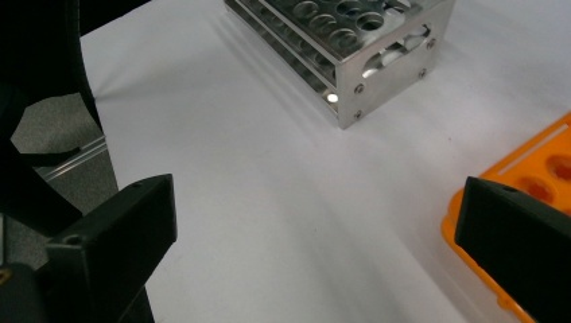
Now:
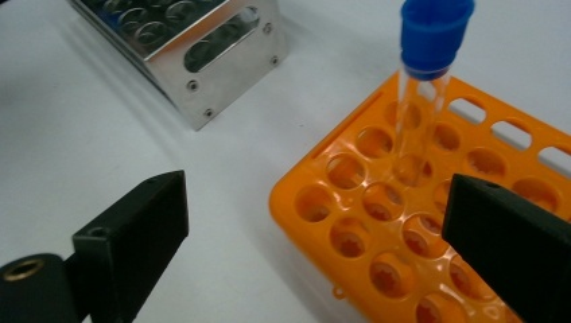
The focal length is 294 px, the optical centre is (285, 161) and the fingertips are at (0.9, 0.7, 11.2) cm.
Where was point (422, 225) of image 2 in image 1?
out of view
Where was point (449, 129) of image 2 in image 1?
out of view
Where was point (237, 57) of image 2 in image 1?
[399, 67]
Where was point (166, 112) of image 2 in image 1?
[312, 107]
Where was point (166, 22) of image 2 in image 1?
[355, 30]
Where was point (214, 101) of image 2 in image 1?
[366, 104]
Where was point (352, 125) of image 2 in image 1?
[537, 149]
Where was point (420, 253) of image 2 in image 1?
out of view
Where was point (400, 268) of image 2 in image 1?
out of view
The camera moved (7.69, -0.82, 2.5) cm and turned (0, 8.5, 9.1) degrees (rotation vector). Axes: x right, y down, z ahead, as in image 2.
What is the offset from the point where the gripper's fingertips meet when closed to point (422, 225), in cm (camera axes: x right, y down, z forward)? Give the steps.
Match in image 1: out of view, so can't triangulate
Depth ≈ 12.8 cm
Right of the camera = (x - centre x) · depth / focal length = (422 - 285) · 12.8 / 294 = 6.0 cm
Down from the camera = (y - centre y) · depth / focal length = (225 - 161) · 12.8 / 294 = 2.8 cm
From the fingertips = (right, down, depth) - fingertips = (6.0, 2.8, 12.8) - (0.9, 0.7, 11.2) = (5.1, 2.1, 1.6) cm
Between the fingers? no
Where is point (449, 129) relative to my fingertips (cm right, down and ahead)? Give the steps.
Match in image 1: out of view, so can't triangulate
Depth ≈ 14.5 cm
Right of the camera = (x - centre x) · depth / focal length = (449 - 285) · 14.5 / 294 = 8.1 cm
Down from the camera = (y - centre y) · depth / focal length = (129 - 161) · 14.5 / 294 = -1.6 cm
From the fingertips = (right, down, depth) - fingertips = (8.1, -1.6, 14.5) - (0.9, 0.7, 11.2) = (7.2, -2.3, 3.3) cm
Between the fingers? no
